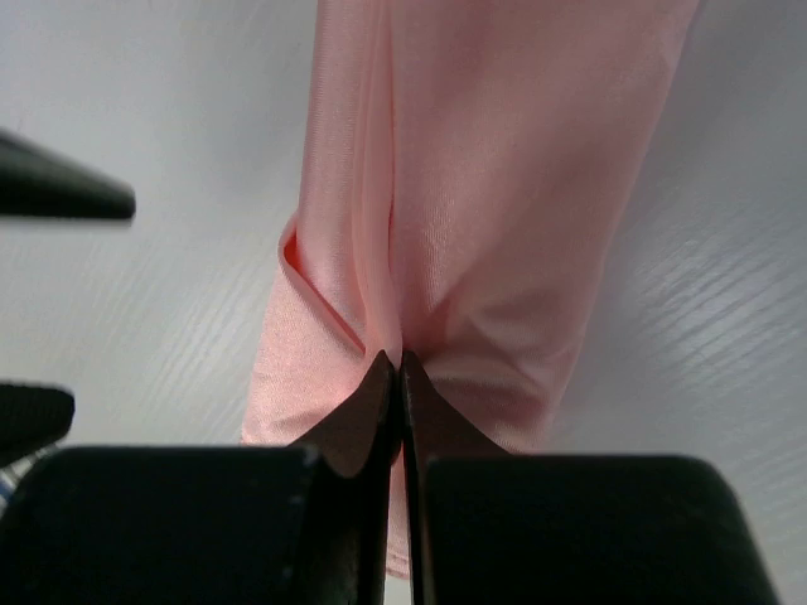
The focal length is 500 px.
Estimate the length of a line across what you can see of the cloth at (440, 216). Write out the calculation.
Physical size ≈ 8.8 cm
Endpoints: (301, 191), (607, 246)
Size in pixels = sqrt((607 - 301)^2 + (246 - 191)^2) = 311 px
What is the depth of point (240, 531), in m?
0.030
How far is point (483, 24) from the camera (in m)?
0.117
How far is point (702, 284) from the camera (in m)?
0.119
